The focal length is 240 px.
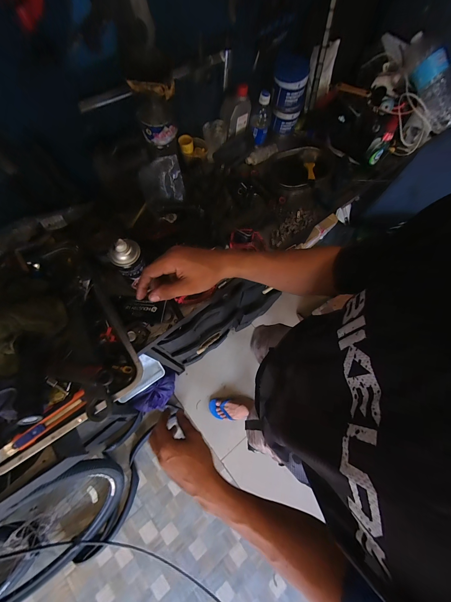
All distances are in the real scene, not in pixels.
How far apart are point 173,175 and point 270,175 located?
31.0 centimetres

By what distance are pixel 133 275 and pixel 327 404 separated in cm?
42.8

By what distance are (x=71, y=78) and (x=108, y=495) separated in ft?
4.837

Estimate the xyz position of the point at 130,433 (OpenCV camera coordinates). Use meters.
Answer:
(-0.494, 0.688, 1.257)

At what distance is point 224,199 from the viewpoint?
2.344 ft

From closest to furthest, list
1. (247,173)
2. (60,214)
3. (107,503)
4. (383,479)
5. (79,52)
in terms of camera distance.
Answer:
(383,479), (79,52), (60,214), (247,173), (107,503)

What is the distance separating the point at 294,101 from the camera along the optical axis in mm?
743

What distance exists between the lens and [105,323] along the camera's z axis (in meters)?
0.536

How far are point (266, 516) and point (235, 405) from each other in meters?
0.930

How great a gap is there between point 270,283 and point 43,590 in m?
1.646

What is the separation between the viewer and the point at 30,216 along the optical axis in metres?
0.569

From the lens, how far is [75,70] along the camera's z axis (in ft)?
1.395

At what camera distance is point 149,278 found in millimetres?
361

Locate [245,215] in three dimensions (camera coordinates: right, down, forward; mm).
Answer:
(59, -255, 719)

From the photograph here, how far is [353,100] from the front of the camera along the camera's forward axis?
2.633 feet

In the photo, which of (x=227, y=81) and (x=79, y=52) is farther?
(x=227, y=81)

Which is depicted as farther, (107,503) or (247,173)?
(107,503)

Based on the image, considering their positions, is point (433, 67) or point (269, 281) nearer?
point (269, 281)

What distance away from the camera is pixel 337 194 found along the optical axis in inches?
30.00

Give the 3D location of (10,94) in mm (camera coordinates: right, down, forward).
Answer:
(-379, -363, 425)

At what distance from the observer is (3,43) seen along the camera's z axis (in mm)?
378

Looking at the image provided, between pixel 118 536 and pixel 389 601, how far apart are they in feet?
4.602

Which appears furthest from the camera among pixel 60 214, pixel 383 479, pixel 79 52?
pixel 60 214
